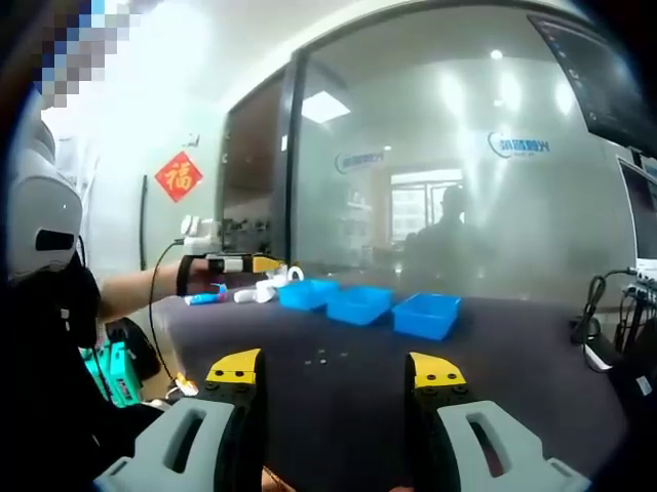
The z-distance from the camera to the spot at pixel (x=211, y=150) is 154.2 cm.
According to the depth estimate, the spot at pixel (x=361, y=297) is 63.5 cm from the camera.
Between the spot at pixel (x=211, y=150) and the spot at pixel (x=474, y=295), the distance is 212.7 cm.
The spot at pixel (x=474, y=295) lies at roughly 62.2 cm from the camera.
